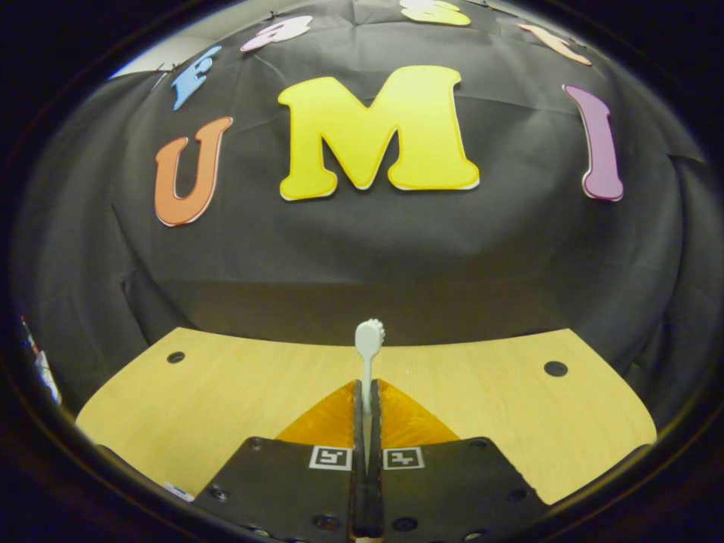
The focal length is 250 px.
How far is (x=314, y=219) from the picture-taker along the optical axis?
0.428 m

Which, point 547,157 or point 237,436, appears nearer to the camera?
point 237,436

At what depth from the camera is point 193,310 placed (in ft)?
1.728

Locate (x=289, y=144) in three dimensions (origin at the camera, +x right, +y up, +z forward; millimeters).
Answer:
(-142, 277, 392)

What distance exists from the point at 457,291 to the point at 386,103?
423mm

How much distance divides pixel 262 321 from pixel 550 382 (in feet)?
2.056

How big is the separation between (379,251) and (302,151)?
26.0 centimetres

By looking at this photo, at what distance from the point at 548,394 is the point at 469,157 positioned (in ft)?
1.628

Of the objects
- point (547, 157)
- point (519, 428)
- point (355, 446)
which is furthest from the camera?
point (547, 157)

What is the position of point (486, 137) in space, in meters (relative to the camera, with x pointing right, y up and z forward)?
(0.212, 0.267, 0.319)

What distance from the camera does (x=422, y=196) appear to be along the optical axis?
0.382 meters

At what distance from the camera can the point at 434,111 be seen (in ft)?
1.064

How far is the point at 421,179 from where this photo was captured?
0.371m

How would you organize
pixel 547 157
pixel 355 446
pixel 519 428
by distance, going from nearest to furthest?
pixel 355 446 < pixel 519 428 < pixel 547 157

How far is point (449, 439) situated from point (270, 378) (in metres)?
0.426

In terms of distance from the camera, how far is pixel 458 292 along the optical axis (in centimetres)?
43.1

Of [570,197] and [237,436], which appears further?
[570,197]

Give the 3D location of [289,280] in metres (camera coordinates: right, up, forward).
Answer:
(-0.144, -0.019, 0.464)

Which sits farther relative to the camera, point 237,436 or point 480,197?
point 480,197

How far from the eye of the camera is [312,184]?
1.340 ft

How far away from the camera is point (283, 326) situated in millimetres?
510

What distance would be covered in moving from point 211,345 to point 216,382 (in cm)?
16.1

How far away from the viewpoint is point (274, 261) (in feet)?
1.502
